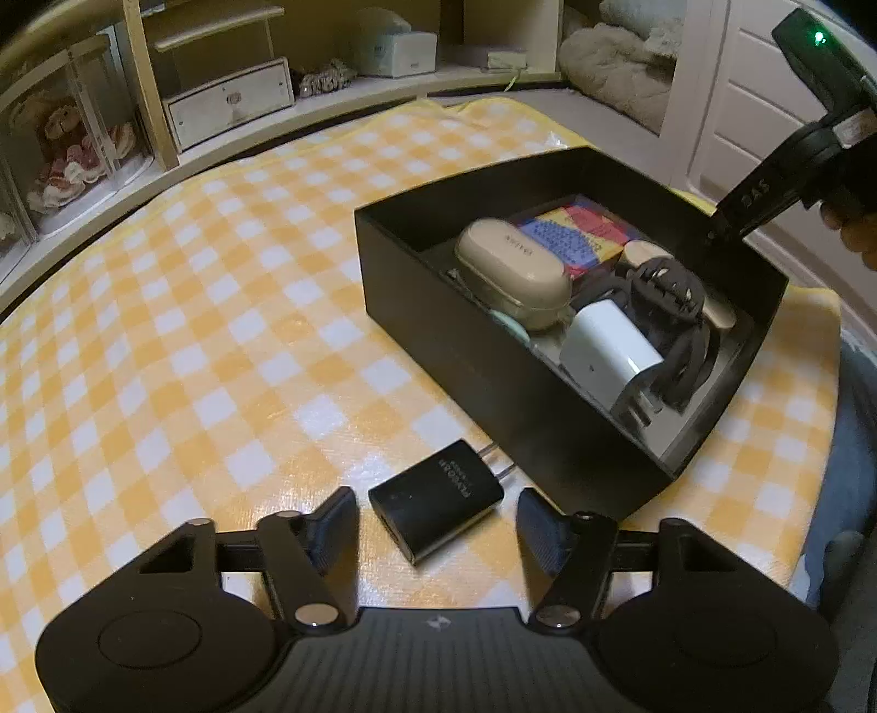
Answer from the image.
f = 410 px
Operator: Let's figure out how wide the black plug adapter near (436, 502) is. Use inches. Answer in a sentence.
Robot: The true width of the black plug adapter near (436, 502) is 1.2 in.
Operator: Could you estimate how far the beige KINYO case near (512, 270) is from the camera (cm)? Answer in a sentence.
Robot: The estimated depth of the beige KINYO case near (512, 270) from the camera is 20.0 cm.
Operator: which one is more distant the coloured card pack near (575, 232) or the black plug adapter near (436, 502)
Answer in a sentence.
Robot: Given the coloured card pack near (575, 232) and the black plug adapter near (436, 502), the farther one from the lens is the coloured card pack.
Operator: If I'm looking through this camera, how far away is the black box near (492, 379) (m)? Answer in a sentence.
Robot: Looking through the camera, the black box near (492, 379) is about 0.160 m away.
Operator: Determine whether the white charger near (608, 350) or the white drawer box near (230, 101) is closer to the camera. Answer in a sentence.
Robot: Between the white charger near (608, 350) and the white drawer box near (230, 101), the one closer to the camera is the white charger.
